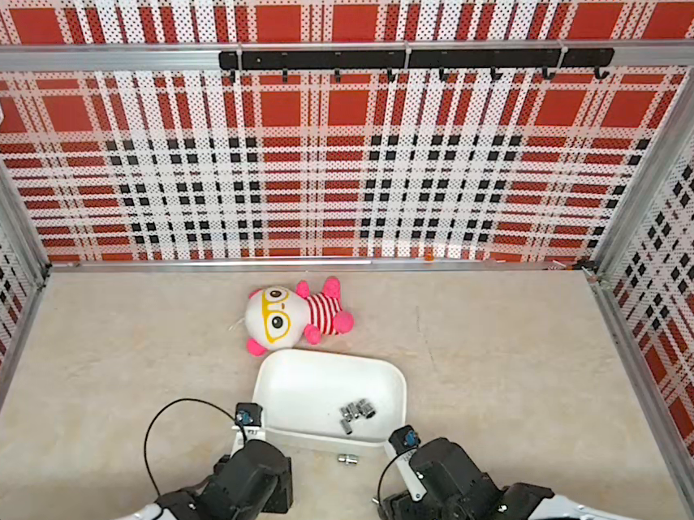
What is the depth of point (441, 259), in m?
1.273
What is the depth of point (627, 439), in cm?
98.4
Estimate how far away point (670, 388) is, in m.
1.069
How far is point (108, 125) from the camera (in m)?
1.030
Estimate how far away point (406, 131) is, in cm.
106.0
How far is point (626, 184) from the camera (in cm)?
112.8
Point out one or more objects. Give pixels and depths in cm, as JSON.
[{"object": "pink striped plush doll", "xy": [277, 317], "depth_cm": 105.3}, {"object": "black hook rail", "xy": [282, 62], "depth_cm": 89.8}]
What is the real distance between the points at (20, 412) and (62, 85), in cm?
55.2
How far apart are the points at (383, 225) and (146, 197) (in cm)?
48.5
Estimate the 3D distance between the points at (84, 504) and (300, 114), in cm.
72.9
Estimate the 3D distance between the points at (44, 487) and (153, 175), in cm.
58.1
